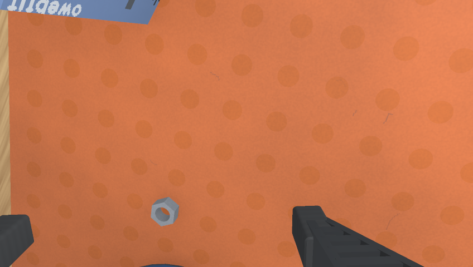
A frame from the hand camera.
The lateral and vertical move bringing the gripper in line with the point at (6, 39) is 65 mm to the left and 62 mm up.
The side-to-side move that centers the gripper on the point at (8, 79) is 68 mm to the left.
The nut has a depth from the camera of 133 mm.
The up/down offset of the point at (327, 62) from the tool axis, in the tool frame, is 54 mm up.
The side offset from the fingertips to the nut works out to 5 mm to the left.
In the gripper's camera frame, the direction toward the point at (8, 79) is up.
